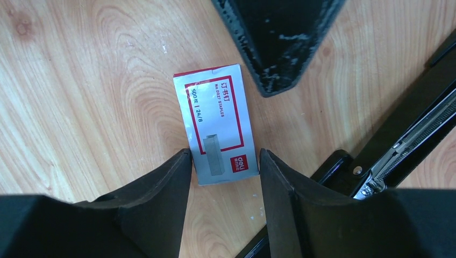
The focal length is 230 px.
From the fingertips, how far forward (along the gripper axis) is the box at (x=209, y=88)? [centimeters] ~2.0 cm.
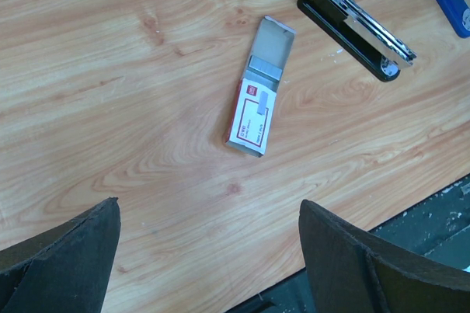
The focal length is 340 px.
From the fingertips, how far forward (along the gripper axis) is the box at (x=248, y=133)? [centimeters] ~14.2 cm.
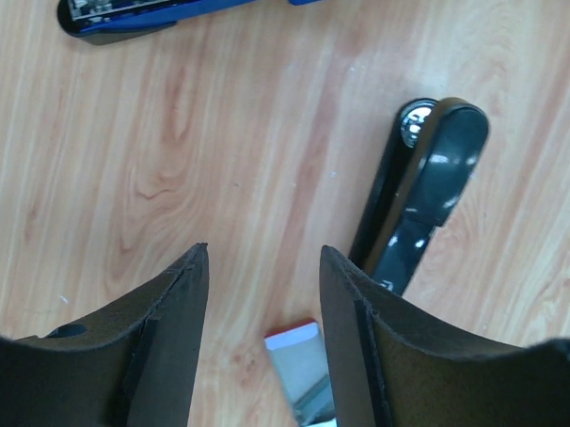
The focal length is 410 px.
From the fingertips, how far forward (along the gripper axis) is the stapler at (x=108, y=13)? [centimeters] ~15.3 cm.
